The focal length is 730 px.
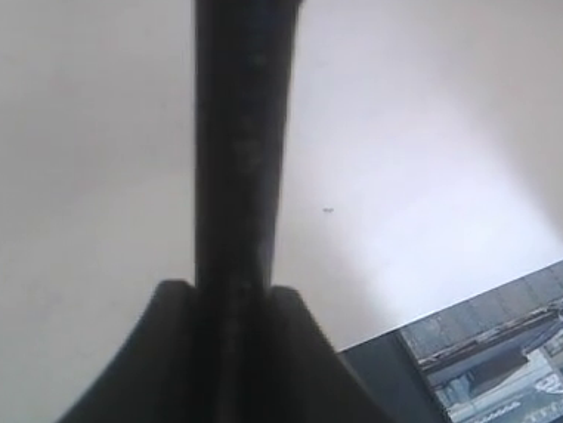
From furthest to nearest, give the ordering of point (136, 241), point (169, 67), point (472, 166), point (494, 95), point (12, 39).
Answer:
point (472, 166), point (494, 95), point (136, 241), point (169, 67), point (12, 39)

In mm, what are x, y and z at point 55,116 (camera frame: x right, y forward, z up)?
(-57, 180, 24)

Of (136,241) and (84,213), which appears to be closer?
(84,213)

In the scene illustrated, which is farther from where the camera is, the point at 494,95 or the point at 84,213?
the point at 494,95

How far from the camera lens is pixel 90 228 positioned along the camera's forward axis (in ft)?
0.747

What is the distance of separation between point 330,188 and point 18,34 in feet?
0.512

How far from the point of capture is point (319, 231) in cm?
31.6

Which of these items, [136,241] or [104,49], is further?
[136,241]

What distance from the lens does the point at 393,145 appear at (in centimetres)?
28.4

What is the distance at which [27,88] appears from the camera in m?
0.167

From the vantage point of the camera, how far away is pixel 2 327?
9.87 inches

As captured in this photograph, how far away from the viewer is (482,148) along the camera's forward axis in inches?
12.94

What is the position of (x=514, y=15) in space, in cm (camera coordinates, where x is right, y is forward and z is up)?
(7.9, 25.0, 6.6)

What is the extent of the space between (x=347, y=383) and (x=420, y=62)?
6.82 inches

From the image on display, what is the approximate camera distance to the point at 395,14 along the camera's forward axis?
0.705 ft

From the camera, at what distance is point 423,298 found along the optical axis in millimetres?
480

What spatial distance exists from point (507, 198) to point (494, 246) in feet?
0.221

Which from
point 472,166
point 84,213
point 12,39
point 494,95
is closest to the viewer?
point 12,39

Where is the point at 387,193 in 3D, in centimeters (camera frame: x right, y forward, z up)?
(4.6, 31.8, 0.8)

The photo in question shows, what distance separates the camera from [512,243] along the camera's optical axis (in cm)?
47.7

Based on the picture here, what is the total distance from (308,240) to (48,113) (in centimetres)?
16.0

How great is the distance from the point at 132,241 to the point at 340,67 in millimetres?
91

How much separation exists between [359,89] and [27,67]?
11.4 centimetres
